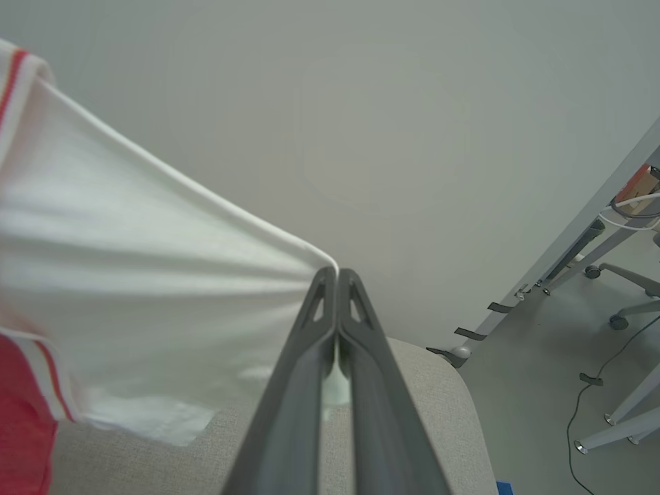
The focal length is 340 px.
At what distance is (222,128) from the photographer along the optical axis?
0.506m

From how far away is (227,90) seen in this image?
47.2 centimetres

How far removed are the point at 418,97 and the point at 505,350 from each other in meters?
0.964

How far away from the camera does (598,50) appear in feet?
1.267

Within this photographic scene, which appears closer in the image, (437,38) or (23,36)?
(437,38)

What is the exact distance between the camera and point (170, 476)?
11.85 inches

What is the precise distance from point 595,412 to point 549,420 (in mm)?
182

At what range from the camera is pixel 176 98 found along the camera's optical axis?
0.491m

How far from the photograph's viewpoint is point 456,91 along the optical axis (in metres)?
0.432

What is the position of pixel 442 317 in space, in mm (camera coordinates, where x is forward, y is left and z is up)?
(669, -221, -138)

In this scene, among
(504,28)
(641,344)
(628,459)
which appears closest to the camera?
(504,28)

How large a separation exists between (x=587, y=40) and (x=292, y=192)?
42.6cm

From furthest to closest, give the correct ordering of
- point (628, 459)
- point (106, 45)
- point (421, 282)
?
point (628, 459) → point (421, 282) → point (106, 45)

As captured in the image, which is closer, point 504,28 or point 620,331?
point 504,28

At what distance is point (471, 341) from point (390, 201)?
1.199 feet

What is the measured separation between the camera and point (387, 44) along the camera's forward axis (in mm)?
414

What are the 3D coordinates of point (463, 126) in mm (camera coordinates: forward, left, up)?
(453, -179, 163)

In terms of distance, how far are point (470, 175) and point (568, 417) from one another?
876mm

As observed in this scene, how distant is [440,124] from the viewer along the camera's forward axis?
1.498 feet

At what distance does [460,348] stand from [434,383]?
26.1cm

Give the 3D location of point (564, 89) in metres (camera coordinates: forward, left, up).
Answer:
(0.414, -0.290, 0.197)

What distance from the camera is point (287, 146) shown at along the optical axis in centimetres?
50.7
